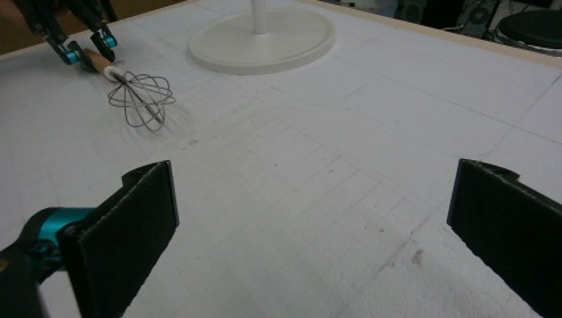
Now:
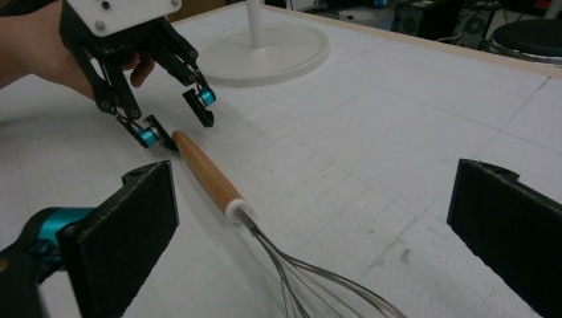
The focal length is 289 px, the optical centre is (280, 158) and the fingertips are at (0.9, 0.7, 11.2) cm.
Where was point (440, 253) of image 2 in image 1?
[454, 255]
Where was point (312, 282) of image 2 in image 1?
[320, 284]
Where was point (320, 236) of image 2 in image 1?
[327, 235]
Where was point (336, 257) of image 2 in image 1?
[344, 257]
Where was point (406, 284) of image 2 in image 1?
[418, 287]
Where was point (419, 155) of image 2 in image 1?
[430, 150]
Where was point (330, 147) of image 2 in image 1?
[337, 140]
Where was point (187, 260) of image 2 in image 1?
[188, 258]
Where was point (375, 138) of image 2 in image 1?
[384, 131]
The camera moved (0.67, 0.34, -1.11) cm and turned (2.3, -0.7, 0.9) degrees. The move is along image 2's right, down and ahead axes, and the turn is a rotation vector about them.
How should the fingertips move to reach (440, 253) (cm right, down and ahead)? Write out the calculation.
Same point in image 1: (454, 255)
Lens distortion: small
Without the rotation = (454, 255) rotated by (-2.3, 0.7, -0.9) degrees = (463, 266)
Parallax in x = 463 − 440 = 23 px
Pixels from centre = 463 − 280 = 183 px
Depth = (focal length × move right − pixels from centre × move ahead) / parallax = (289 × 0.67 − 183 × (-1.11)) / 23 = (193.63 − (-203.13)) / 23 = 396.76 / 23 = 17.3 cm
Right of the camera ≈ 9.7 cm
Down from the camera ≈ 5.8 cm
From the fingertips = (right, down, depth) − fingertips = (9.7, 5.8, 17.3) − (0.9, 0.7, 11.2) = (8.8, 5.1, 6.1) cm
Between the fingers? no
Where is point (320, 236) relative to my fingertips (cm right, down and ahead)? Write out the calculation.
Same point in image 1: (327, 235)
Lens distortion: small
Without the rotation = (327, 235) rotated by (-2.3, 0.7, -0.9) degrees = (333, 247)
Parallax in x = 333 − 320 = 13 px
Pixels from centre = 333 − 280 = 53 px
Depth = (focal length × move right − pixels from centre × move ahead) / parallax = (289 × 0.67 − 53 × (-1.11)) / 13 = (193.63 − (-58.83)) / 13 = 252.46 / 13 = 19.4 cm
Right of the camera = (x − centre x) × depth / focal length = (320 − 280) × 19.4 / 289 = 2.7 cm
Down from the camera = (y − centre y) × depth / focal length = (236 − 158) × 19.4 / 289 = 5.2 cm
From the fingertips = (right, down, depth) − fingertips = (2.7, 5.2, 19.4) − (0.9, 0.7, 11.2) = (1.8, 4.5, 8.2) cm
Between the fingers? no
